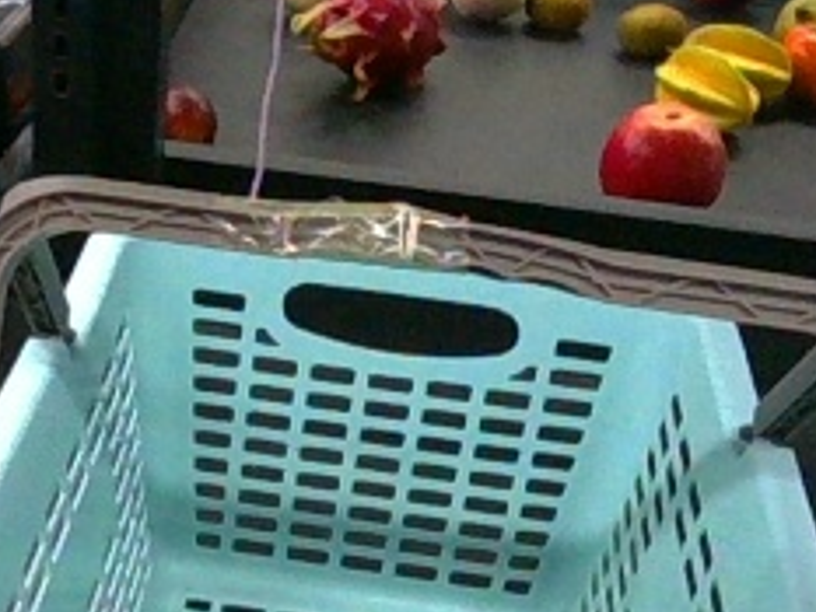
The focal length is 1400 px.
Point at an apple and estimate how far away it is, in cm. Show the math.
Location: (667, 148)
Edge pixels: (605, 144), (727, 160)
Span in the image = √((727 − 605)² + (160 − 144)²) = 123 px
Physical span ≈ 9.6 cm
Distance = focal length × physical span / span in the image = 1400 × 9.6 / 123 = 109.3 cm
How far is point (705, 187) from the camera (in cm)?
111.5
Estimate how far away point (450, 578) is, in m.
0.730
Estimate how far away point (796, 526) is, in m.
0.481
